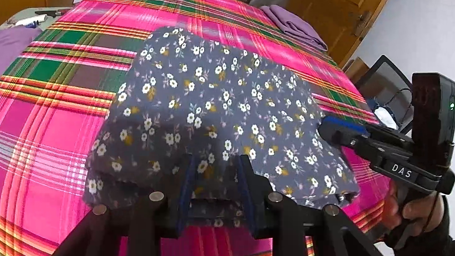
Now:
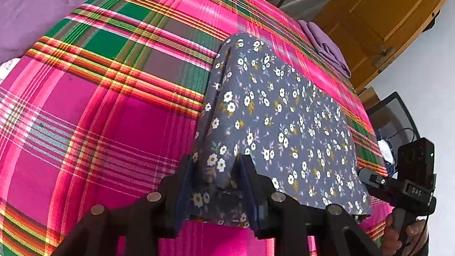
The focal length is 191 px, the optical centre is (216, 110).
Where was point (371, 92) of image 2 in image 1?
[359, 62]
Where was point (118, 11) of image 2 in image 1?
[58, 41]
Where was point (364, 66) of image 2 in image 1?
[344, 38]
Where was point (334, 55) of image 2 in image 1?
[303, 31]
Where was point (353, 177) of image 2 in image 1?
[316, 150]
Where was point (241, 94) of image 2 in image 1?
[137, 83]
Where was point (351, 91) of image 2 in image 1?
[328, 63]
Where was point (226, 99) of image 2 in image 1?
[119, 91]
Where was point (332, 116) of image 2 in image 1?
[283, 85]
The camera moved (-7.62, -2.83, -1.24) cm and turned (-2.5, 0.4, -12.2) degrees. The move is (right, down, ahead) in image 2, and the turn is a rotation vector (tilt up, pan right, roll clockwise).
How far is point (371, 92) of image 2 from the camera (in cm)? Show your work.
Match in image 1: (359, 62)
Lens distortion: too large to triangulate
Depth: about 100.5 cm
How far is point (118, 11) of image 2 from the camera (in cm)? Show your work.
Match in image 1: (58, 41)
Lens distortion: too large to triangulate
Depth: about 18.9 cm
